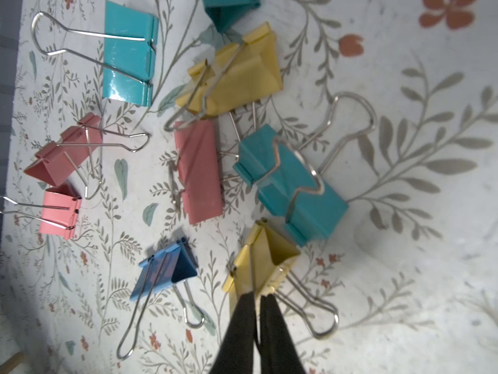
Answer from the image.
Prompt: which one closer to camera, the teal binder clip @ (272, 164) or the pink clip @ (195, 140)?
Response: teal binder clip

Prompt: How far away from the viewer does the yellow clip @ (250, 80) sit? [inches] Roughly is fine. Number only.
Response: 4

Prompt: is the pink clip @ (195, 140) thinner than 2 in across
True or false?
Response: True

